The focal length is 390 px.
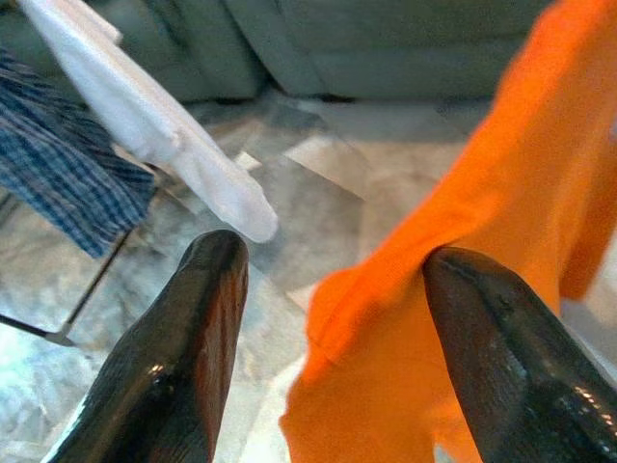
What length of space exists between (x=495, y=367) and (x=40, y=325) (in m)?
1.331

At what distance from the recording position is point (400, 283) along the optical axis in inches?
3.68

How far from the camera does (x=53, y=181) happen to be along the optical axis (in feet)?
1.737

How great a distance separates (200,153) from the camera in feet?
2.175

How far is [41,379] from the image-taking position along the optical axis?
990 mm

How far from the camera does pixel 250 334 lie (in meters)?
0.864

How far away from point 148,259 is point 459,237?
1105mm

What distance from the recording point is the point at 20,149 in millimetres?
494

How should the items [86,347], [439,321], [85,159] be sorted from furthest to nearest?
[86,347] > [85,159] > [439,321]

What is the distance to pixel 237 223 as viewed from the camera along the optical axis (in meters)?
0.820

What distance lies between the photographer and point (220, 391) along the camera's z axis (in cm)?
7.4

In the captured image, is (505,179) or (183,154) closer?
(505,179)

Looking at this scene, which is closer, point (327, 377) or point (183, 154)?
point (327, 377)

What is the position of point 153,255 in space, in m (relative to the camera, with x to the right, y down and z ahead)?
(-0.443, 0.068, 1.088)

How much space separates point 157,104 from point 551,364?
23.47 inches

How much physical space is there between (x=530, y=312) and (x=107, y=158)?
0.692m

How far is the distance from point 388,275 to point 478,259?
21 mm

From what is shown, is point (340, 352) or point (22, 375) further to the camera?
point (22, 375)

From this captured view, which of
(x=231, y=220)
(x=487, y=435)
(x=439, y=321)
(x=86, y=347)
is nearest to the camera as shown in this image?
(x=487, y=435)

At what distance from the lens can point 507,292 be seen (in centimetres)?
7.0

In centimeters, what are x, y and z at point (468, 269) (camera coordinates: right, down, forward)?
(3.2, 0.8, 7.9)

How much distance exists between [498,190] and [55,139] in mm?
595

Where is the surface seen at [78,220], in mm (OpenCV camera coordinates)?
(-337, -15, 558)
